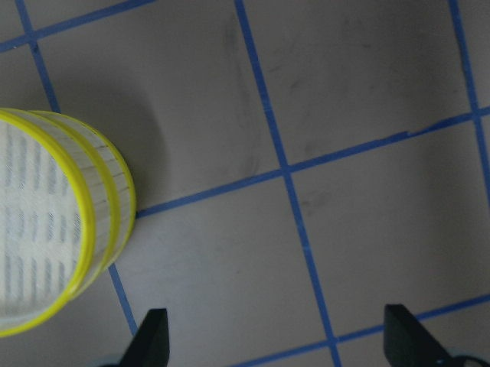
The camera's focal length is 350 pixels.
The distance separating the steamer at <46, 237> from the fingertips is two hundred seventy-eight millimetres.
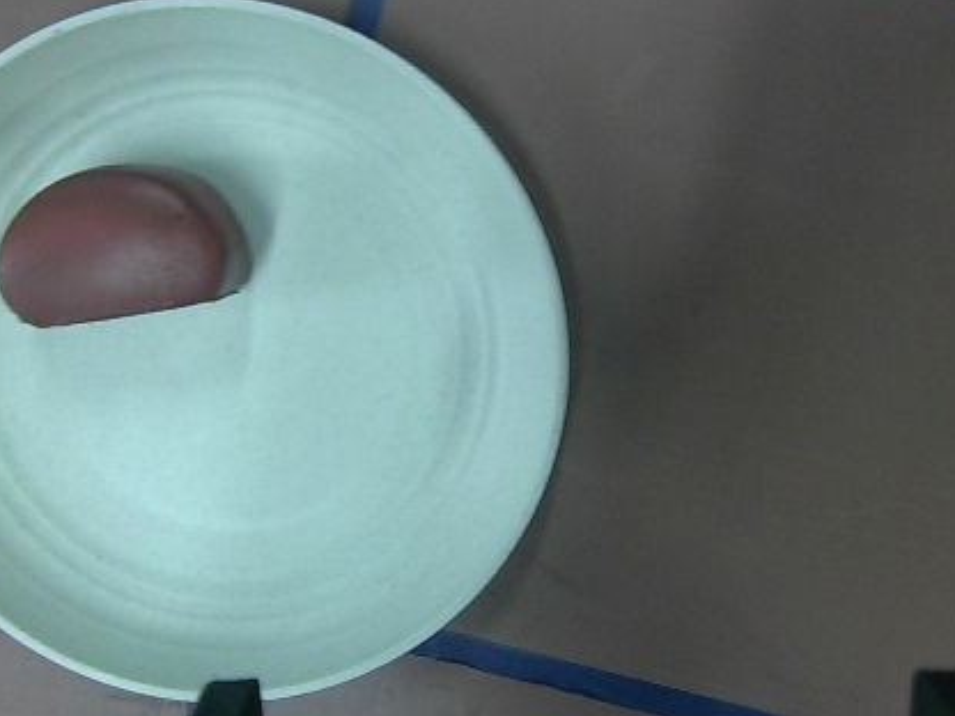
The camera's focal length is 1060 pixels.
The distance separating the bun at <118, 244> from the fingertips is one hundred eighty millimetres.
